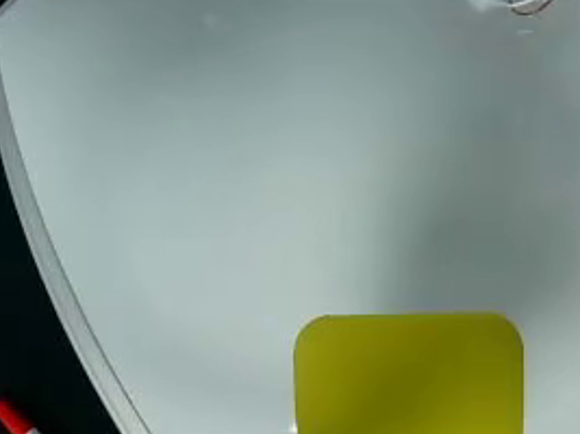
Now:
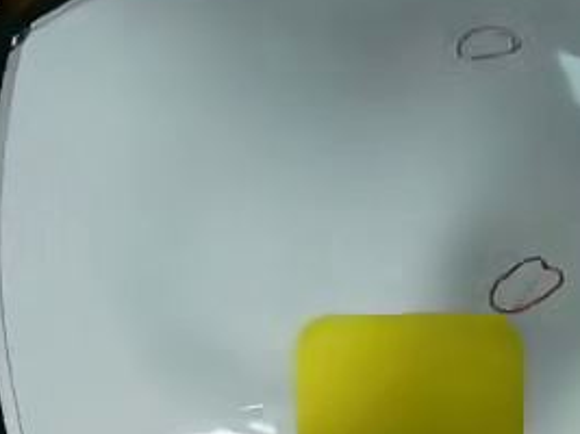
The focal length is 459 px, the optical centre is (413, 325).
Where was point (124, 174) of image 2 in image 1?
[149, 38]
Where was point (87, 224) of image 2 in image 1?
[122, 89]
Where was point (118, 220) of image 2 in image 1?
[155, 69]
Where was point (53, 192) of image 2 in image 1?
[74, 90]
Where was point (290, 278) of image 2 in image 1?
[342, 37]
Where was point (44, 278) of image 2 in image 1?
[84, 157]
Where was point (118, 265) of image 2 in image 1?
[167, 99]
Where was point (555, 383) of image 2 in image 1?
out of view
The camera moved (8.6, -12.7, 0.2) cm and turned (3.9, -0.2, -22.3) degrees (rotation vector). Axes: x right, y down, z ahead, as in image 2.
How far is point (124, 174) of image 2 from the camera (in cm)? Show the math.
Match in image 1: (149, 38)
Lens distortion: too large to triangulate
Depth ~ 22.7 cm
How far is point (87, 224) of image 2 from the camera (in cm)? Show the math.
Match in image 1: (122, 89)
Lens distortion: too large to triangulate
Depth ~ 22.4 cm
